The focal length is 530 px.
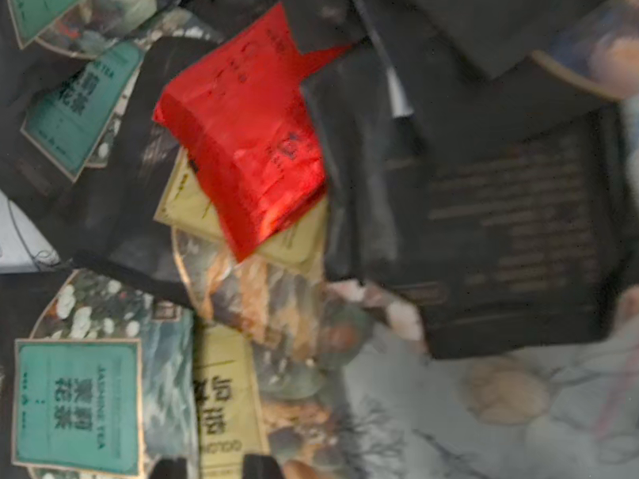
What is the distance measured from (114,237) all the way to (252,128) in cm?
5.9

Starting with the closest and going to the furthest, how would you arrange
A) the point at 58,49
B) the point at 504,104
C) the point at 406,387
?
1. the point at 504,104
2. the point at 406,387
3. the point at 58,49

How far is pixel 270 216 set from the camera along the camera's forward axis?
0.144 meters

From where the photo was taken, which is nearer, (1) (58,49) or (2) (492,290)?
(2) (492,290)

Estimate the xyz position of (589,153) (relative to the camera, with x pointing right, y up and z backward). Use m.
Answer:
(0.063, 0.020, -0.143)

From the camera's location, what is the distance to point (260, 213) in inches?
5.72

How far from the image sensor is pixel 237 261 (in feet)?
0.495

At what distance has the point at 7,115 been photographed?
18.0 cm

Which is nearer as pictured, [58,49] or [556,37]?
[556,37]

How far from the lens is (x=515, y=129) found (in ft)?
0.444

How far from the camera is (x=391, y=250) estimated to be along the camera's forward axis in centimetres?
13.8

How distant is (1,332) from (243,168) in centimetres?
11.0

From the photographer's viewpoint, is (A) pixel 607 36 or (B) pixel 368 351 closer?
(A) pixel 607 36

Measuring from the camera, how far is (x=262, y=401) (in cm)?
15.8

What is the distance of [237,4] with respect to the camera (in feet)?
0.545

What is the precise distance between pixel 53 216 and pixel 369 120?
11.8cm

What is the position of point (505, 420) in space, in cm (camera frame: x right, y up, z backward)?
(4.4, -4.1, -15.0)

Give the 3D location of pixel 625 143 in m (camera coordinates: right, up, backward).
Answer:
(0.072, 0.023, -0.146)

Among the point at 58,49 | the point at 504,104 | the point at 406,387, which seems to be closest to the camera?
the point at 504,104

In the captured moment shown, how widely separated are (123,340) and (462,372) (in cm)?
9.9

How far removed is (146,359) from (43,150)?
0.083 m

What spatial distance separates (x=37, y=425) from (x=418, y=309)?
0.422ft

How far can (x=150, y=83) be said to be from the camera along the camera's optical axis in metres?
0.163
